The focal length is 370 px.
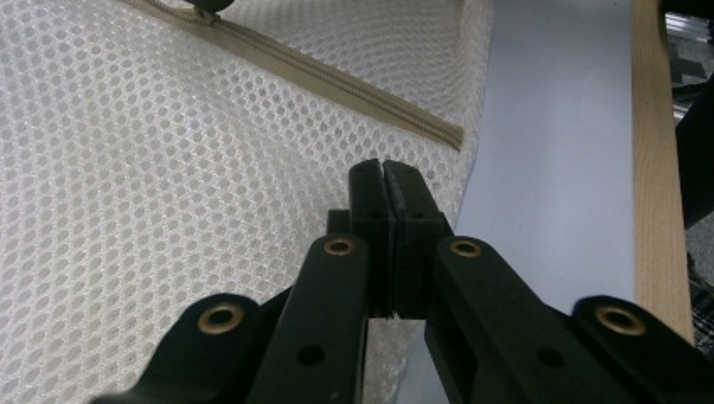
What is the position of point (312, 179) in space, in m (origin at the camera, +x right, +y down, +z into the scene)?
(-0.013, -0.007, 0.109)

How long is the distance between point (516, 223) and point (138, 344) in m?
0.109

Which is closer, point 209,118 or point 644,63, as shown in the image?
point 209,118

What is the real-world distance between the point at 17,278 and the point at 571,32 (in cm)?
21.5

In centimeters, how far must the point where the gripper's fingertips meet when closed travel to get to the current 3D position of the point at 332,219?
3.4

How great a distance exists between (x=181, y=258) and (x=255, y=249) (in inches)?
0.76

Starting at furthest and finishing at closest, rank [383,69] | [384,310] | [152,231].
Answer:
[383,69] > [152,231] > [384,310]

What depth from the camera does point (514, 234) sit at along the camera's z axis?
0.114m

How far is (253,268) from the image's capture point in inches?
3.70

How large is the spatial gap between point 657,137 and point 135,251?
191 mm

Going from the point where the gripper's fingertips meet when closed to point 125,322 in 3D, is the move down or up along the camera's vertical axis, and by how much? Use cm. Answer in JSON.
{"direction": "down", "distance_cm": 2.7}

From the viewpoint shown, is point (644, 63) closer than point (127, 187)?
No

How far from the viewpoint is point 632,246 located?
0.118m

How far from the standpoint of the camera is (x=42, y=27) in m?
0.113

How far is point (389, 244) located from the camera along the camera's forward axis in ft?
0.230

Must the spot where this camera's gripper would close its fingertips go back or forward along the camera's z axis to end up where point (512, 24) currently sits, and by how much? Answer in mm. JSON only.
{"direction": "forward", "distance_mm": 49}

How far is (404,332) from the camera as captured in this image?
0.088 m

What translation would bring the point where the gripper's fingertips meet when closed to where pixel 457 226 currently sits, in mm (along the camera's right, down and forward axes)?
(21, 6, 2)

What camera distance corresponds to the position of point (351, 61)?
128mm

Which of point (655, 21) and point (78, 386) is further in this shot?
point (655, 21)

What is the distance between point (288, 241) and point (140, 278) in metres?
0.038

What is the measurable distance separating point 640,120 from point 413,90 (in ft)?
0.322

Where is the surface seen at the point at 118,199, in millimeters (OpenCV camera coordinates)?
(-67, -1, 102)

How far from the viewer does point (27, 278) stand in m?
0.090

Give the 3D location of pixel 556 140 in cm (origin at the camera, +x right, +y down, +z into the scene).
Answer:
(7.3, -2.3, 13.3)

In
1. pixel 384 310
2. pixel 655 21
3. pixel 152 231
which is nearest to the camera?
pixel 384 310

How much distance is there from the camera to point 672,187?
0.138 metres
